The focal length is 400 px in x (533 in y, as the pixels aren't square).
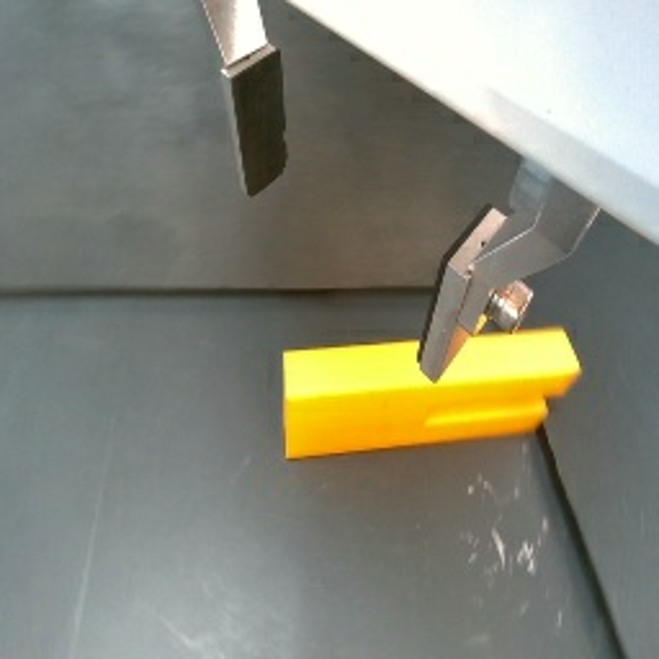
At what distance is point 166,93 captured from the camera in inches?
9.69

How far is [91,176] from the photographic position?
0.820ft

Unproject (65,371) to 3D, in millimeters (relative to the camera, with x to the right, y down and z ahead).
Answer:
(-155, 19, 241)

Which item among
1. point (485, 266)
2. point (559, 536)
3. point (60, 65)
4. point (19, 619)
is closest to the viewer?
point (485, 266)

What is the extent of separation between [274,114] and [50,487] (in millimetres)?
186

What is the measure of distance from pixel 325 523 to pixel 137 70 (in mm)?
229

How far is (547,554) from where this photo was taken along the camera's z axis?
0.210 m

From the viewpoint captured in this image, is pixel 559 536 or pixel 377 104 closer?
pixel 559 536

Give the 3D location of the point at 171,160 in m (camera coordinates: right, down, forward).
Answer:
(-0.095, -0.080, 0.252)

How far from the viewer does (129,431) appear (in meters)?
0.226

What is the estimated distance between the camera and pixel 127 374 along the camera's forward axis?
243 mm

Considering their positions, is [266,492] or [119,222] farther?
[119,222]

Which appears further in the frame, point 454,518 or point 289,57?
point 289,57

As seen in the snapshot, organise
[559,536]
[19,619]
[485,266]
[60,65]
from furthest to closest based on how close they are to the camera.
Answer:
[60,65] > [559,536] > [19,619] > [485,266]

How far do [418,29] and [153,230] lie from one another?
0.223 meters

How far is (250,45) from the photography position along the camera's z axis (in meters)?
0.125

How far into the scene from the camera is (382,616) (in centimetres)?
19.2

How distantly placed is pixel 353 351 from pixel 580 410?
13.4 cm

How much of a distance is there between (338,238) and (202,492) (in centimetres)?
14.6

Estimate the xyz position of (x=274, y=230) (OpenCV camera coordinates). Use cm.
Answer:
(-3.1, -4.9, 26.5)

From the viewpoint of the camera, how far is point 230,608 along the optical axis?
0.189m

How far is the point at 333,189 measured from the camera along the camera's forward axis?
26.4cm

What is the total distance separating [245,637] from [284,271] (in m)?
0.161
